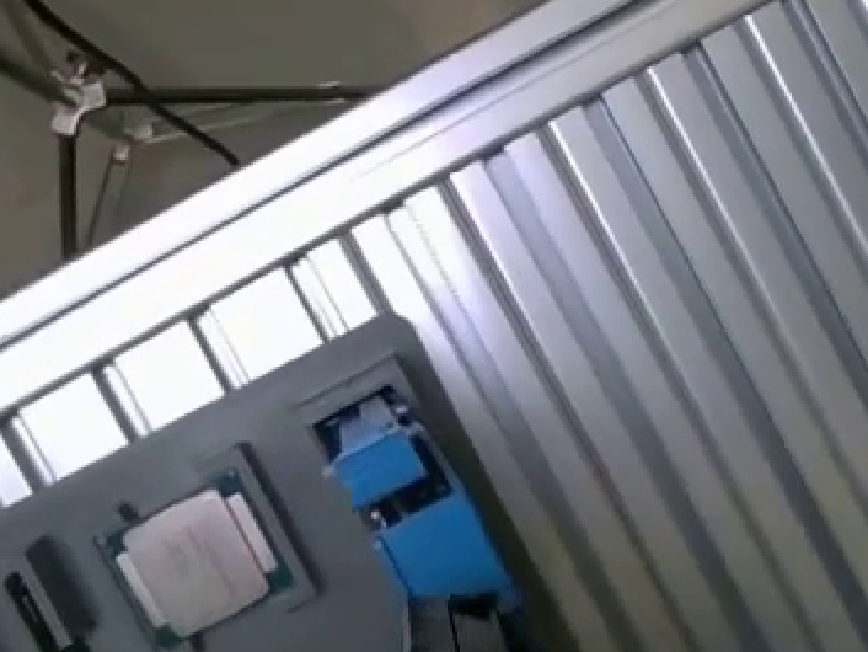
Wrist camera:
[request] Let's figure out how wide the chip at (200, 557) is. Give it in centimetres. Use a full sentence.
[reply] The true width of the chip at (200, 557) is 5.0 cm.
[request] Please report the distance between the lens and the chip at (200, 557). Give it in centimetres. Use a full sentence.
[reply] The camera is separated from the chip at (200, 557) by 33.3 cm.
